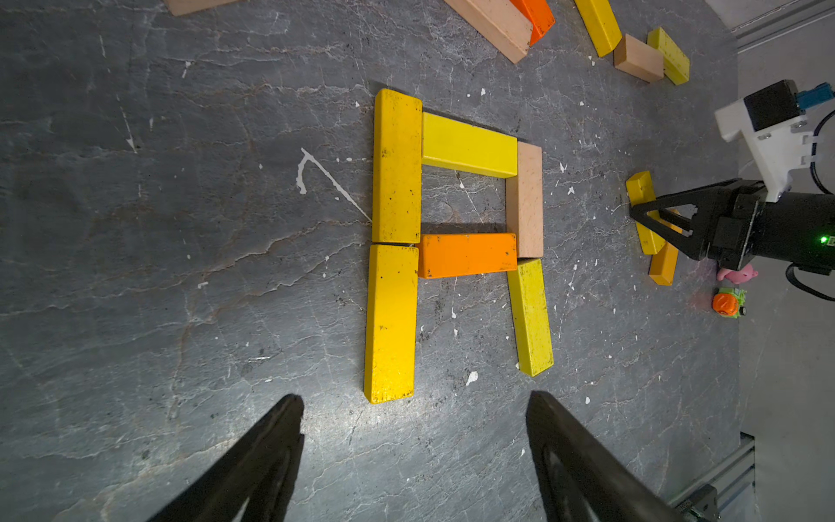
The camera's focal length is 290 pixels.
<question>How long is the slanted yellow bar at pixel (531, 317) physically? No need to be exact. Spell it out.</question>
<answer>nine centimetres</answer>
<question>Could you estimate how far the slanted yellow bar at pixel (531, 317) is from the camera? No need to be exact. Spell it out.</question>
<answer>twenty-four centimetres</answer>
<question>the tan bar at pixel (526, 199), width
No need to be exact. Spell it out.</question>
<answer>three centimetres</answer>
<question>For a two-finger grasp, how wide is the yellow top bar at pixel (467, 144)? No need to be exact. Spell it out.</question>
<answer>three centimetres</answer>
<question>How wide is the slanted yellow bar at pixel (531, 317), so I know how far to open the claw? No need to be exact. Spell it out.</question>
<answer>three centimetres</answer>
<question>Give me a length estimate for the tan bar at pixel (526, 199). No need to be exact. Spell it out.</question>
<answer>nine centimetres</answer>
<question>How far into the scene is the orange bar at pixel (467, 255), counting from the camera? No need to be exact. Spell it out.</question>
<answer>twenty-one centimetres</answer>
